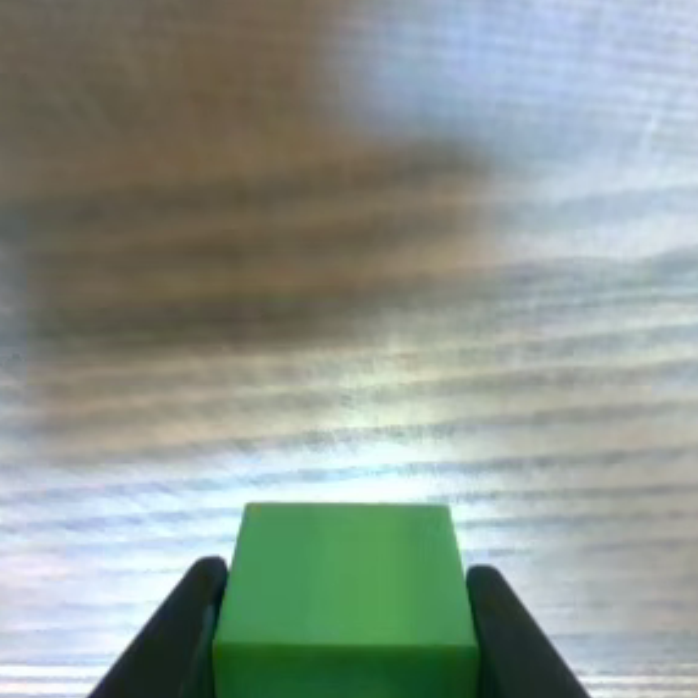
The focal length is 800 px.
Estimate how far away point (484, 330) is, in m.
0.16
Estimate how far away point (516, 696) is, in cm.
6.7
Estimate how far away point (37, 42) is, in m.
0.14
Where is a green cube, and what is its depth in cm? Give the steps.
Location: (347, 652)
Opposite edges: (215, 649), (477, 649)
Span in pixels = 477 - 215 = 262 px
Real span ~ 2.4 cm
Distance from the camera = focal length * real span / span in pixels = 800 * 2.4 / 262 = 7.3 cm
